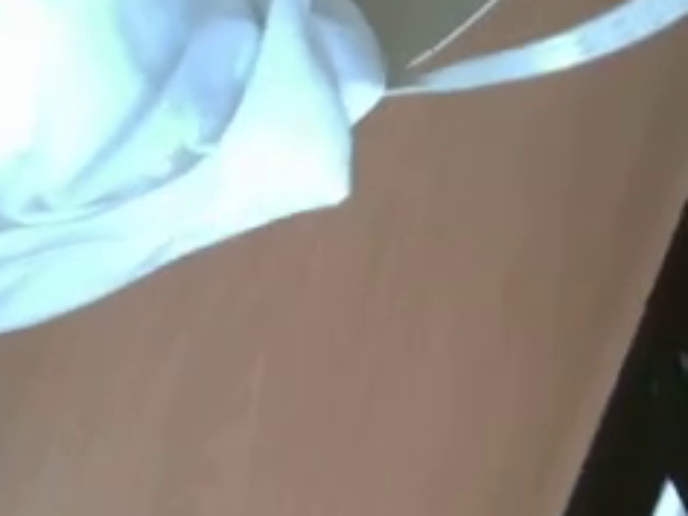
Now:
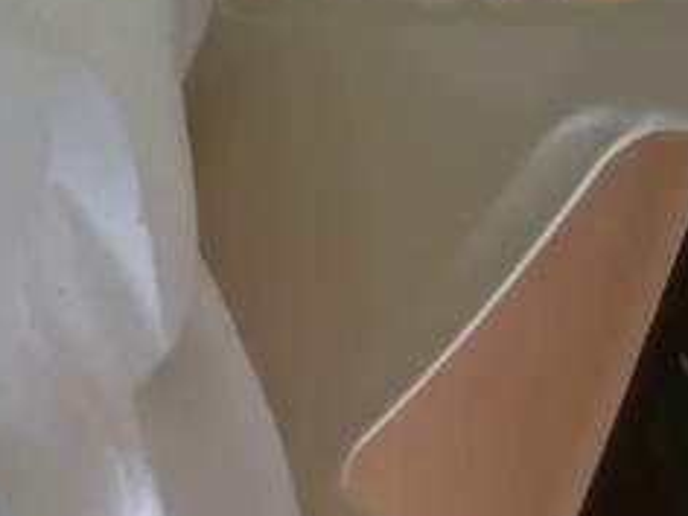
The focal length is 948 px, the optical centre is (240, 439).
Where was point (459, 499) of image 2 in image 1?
[502, 394]
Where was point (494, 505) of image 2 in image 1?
[532, 404]
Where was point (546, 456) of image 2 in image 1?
[578, 368]
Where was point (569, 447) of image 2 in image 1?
[599, 363]
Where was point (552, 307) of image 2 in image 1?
[585, 238]
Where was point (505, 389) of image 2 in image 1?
[544, 302]
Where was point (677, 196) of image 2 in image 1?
out of view
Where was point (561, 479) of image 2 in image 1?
[591, 390]
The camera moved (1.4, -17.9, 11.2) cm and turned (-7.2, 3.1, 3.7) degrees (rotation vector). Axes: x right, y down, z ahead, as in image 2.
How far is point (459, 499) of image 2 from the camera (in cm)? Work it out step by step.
Same point in image 1: (502, 394)
Lens distortion: small
Corrected for the turn = (502, 394) rotated by (7.2, -3.1, -3.7) degrees = (444, 259)
Shift in y = 259 − 499 = -240 px
Pixels from centre = 259 − 439 = -180 px
Depth = (focal length × move down − pixels from centre × move ahead) ÷ shift = (948 × (-17.9) − (-180) × 11.2) ÷ (-240) = (-16969.2 − (-2016)) ÷ (-240) = -14953.2 ÷ (-240) = 62.3 cm
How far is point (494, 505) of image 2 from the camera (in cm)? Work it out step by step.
Same point in image 1: (532, 404)
Lens distortion: small
Corrected for the turn = (532, 404) rotated by (7.2, -3.1, -3.7) degrees = (474, 268)
Shift in y = 268 − 505 = -237 px
Pixels from centre = 268 − 439 = -171 px
Depth = (focal length × move down − pixels from centre × move ahead) ÷ shift = (948 × (-17.9) − (-171) × 11.2) ÷ (-237) = (-16969.2 − (-1915.2)) ÷ (-237) = -15054 ÷ (-237) = 63.5 cm
